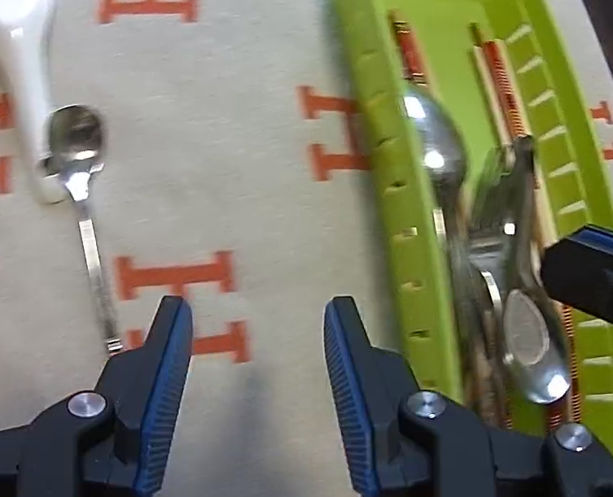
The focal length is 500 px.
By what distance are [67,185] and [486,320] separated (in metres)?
0.180

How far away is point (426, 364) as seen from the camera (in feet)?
0.608

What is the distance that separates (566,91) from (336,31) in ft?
0.399

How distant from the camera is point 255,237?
0.195 metres

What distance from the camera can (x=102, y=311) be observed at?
17.2cm

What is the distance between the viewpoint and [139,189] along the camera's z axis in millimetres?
184

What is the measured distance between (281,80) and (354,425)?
6.40 inches

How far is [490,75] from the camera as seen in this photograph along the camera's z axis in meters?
0.247

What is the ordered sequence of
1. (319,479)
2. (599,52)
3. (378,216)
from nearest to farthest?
(319,479) < (378,216) < (599,52)

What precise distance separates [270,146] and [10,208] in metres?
0.108

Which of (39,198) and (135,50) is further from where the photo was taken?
(135,50)

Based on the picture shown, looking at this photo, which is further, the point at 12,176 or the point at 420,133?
the point at 420,133

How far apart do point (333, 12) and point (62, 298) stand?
17.9cm

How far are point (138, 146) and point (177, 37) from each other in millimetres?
54

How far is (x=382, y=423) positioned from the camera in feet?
0.274

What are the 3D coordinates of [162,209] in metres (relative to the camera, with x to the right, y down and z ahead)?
(-0.055, -0.014, 0.186)

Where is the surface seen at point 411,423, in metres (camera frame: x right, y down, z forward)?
(0.018, 0.030, 0.082)

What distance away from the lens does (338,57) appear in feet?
0.730

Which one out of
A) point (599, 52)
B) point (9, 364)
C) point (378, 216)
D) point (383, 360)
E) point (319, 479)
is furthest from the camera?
point (599, 52)

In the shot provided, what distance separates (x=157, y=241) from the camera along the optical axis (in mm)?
183

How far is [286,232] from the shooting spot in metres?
0.200

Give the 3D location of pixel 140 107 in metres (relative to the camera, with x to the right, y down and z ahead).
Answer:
(-0.067, -0.056, 0.189)

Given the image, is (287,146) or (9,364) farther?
(287,146)
